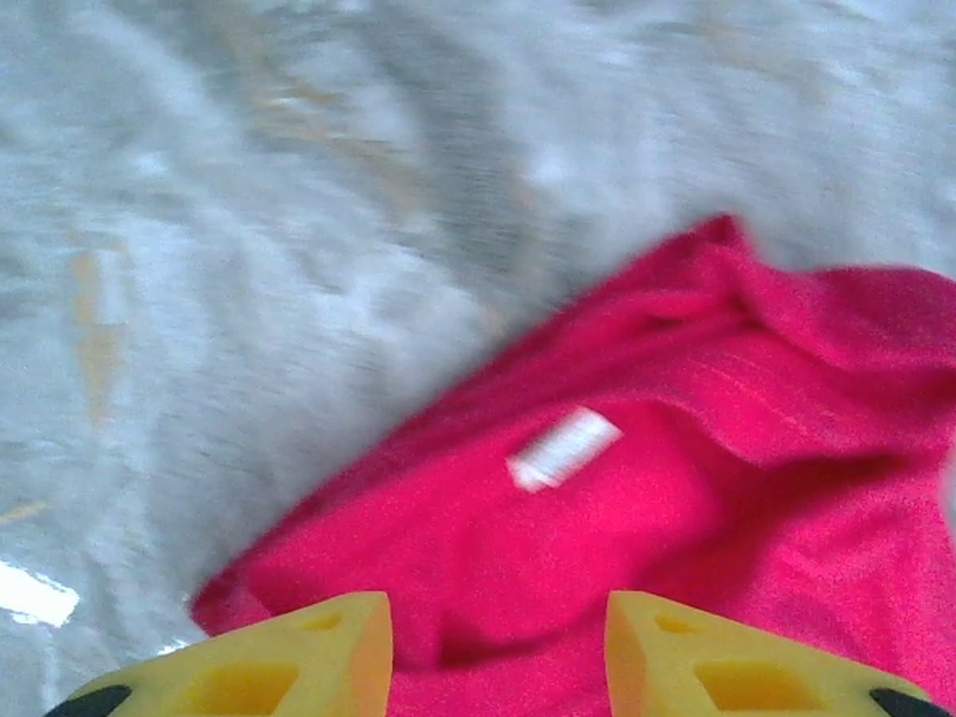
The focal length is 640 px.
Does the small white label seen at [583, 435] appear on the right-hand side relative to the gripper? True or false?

True.

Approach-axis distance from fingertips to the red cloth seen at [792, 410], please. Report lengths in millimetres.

111

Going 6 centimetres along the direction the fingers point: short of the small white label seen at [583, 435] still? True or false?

True.

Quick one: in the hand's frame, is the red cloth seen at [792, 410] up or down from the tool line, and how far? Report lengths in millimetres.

down: 22

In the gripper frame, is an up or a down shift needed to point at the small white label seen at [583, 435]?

down

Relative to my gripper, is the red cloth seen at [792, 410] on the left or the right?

right

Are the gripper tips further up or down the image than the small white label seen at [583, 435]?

Down.

